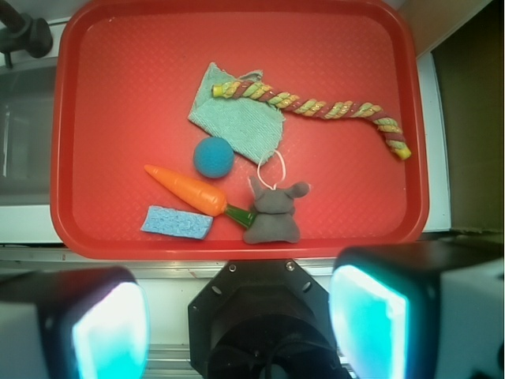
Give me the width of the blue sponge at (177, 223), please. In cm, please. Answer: 2.8 centimetres.
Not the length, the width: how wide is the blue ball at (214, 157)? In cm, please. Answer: 3.9 centimetres.
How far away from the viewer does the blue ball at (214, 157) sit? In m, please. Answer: 0.256 metres.
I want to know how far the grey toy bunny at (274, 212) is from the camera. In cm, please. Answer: 25.5 centimetres.
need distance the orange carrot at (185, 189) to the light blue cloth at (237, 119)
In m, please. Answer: 0.094 metres.
